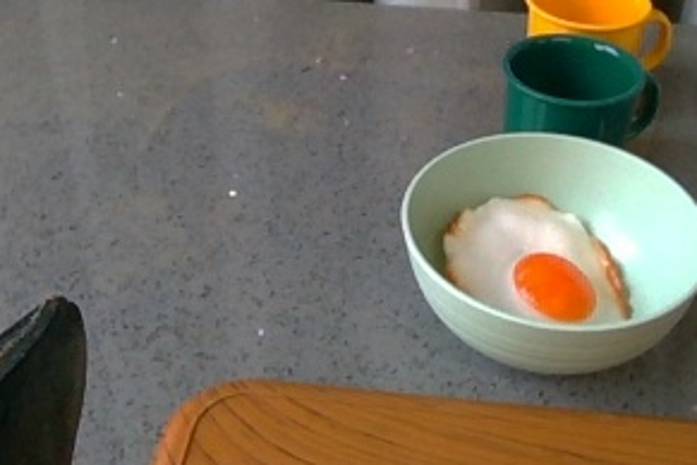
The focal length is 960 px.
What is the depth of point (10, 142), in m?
0.546
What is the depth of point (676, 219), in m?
0.416
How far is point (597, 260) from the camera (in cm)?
43.7
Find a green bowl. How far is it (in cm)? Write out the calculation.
Position in the image: (650, 224)
Opposite edges: (411, 180), (681, 316)
Apparent span = √((681 − 411)² + (316 − 180)²) = 302 px
True span ≈ 12.7 cm
Distance from the camera = focal length × true span / apparent span = 960 × 12.7 / 302 = 40.4 cm
